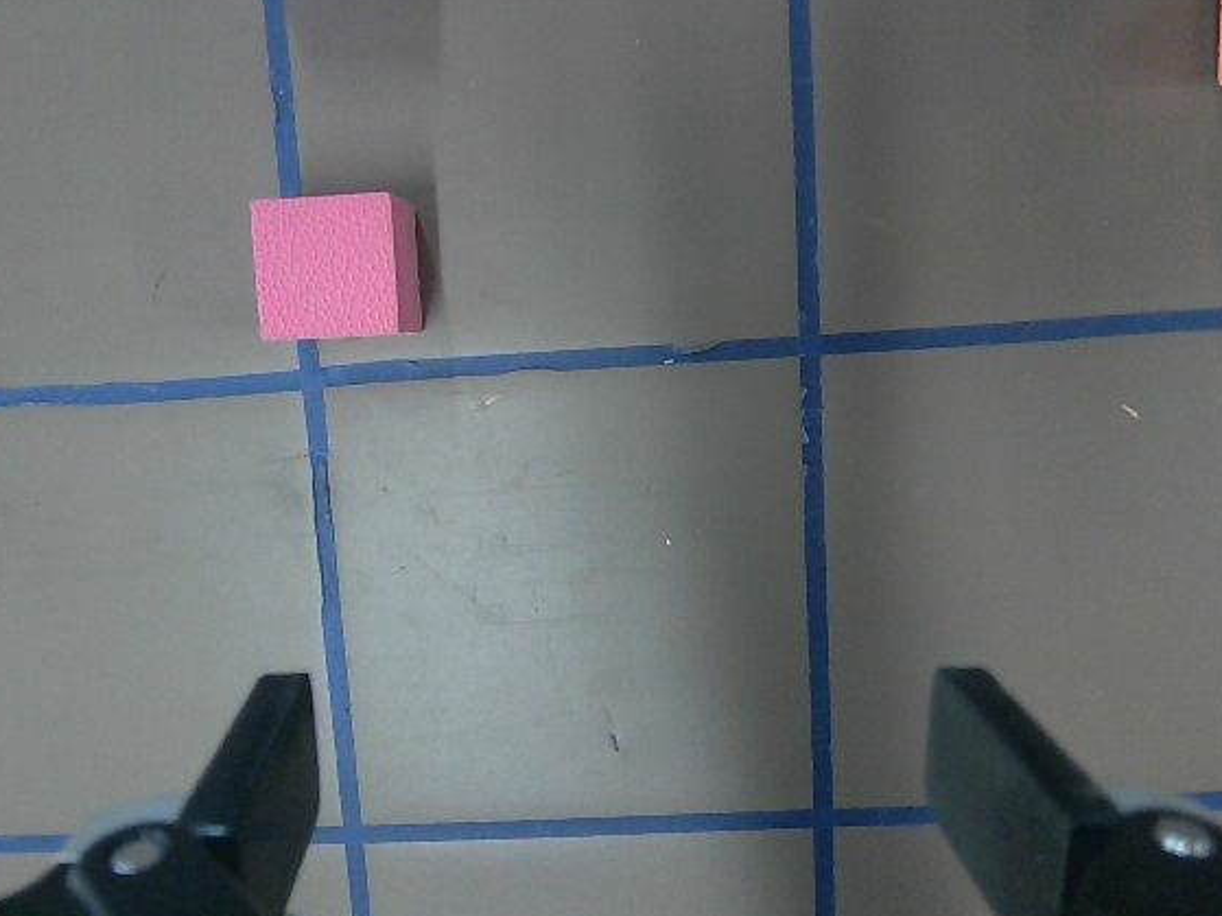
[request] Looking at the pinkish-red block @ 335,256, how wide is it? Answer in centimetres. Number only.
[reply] 7.0
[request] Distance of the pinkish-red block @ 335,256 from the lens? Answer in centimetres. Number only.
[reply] 43.1
